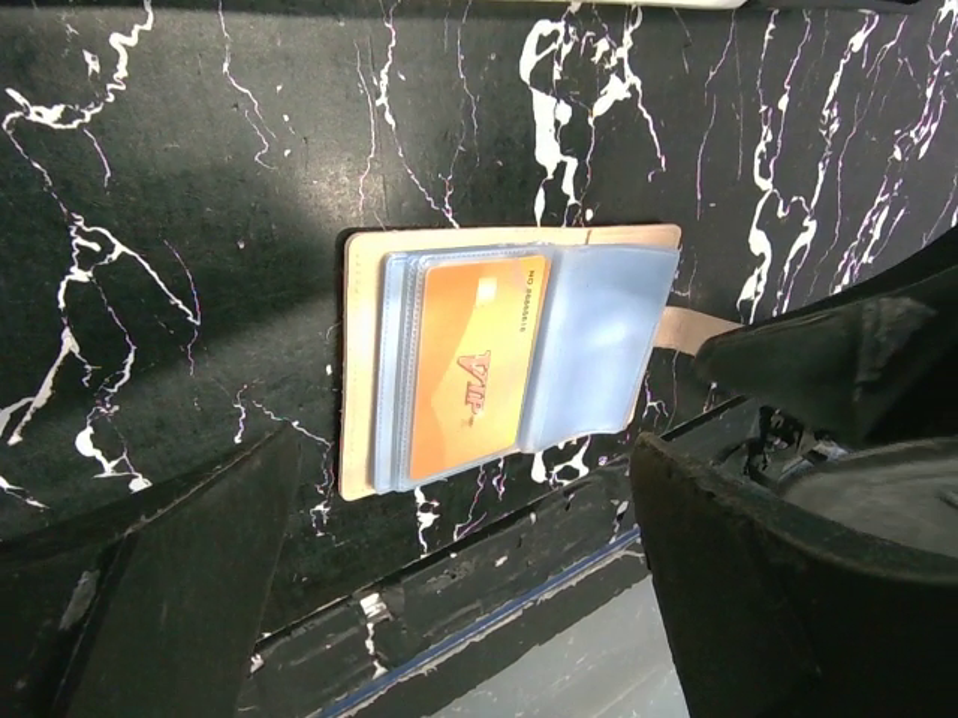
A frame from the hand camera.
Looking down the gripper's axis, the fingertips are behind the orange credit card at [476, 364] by 2.4 in.
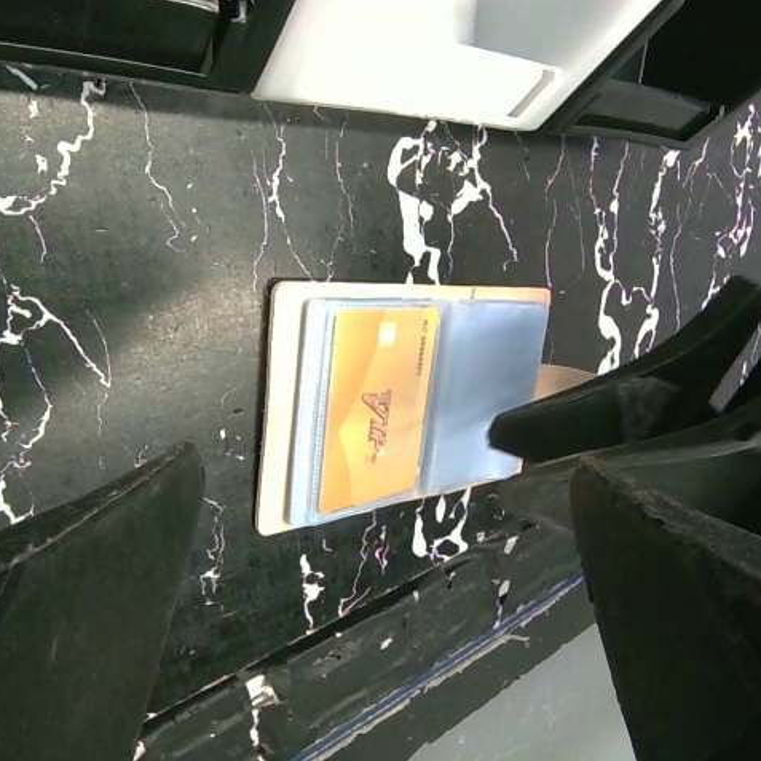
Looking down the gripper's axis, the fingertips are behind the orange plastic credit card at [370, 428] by 2.9 in.
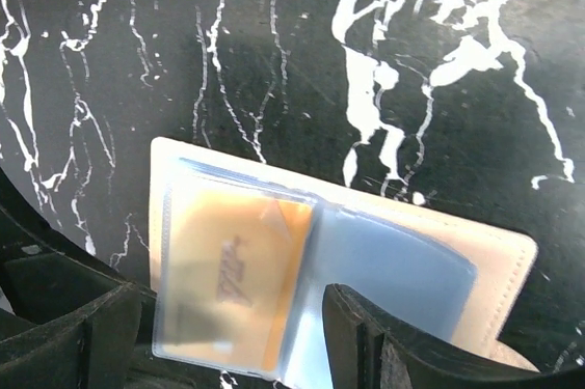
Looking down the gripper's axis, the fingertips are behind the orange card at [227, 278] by 0.8 in.
